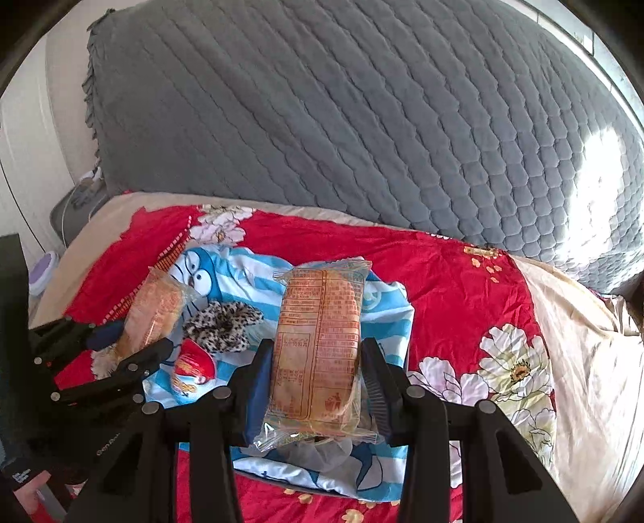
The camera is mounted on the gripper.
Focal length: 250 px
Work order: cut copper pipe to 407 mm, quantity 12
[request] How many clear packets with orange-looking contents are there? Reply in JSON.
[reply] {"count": 2}
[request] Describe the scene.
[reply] A black gripper reaches over a bed, with its jaws on either side of a clear packet with red print. The packet lies on a crumpled blue and white striped cloth, beside a spotted fabric item and another clear packet. Beneath them is red flowered fabric, and a grey quilted surface stands behind.
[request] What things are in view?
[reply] There are two clear packets, a leopard-print fabric item, a blue and white striped cloth, red flowered fabric, a grey quilted surface and a black gripper.
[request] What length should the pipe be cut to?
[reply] 407 mm
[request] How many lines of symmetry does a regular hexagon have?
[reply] A regular hexagon has six lines of symmetry.
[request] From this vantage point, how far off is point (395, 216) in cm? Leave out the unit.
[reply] 49.8
